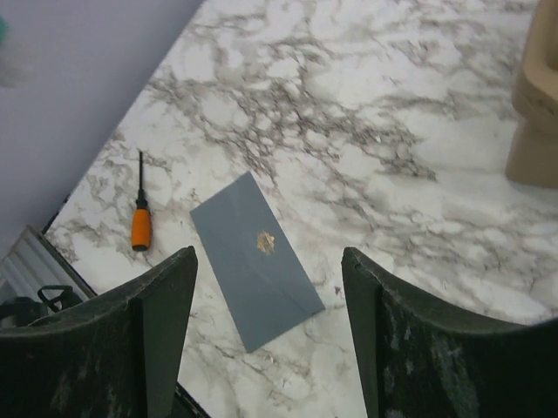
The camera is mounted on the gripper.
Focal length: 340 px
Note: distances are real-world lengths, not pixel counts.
the spot at (x=67, y=56) ↔ the spot at (x=410, y=310) distance - 27 inches
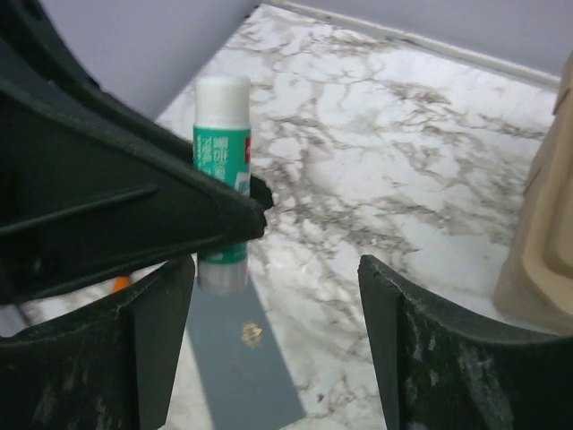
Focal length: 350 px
the spot at (x=460, y=103) ↔ the spot at (x=257, y=172) distance - 12 inches
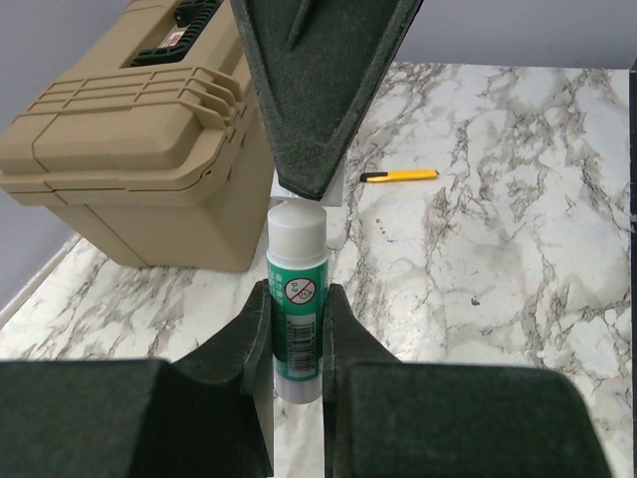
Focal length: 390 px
the spot at (x=390, y=320) ↔ the spot at (x=424, y=71) distance - 19 inches
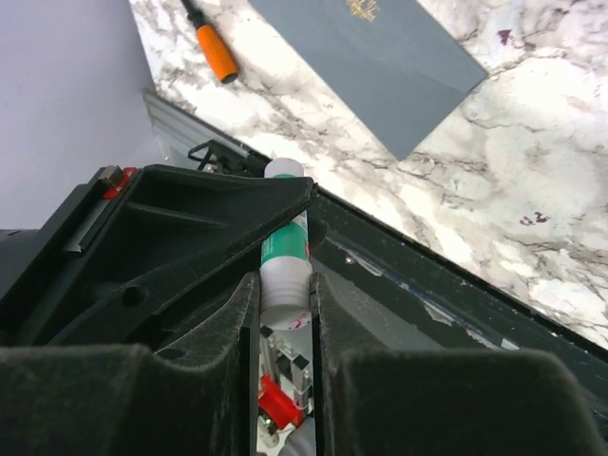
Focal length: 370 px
the spot at (x=255, y=213) ↔ the spot at (x=402, y=112) distance - 8 inches
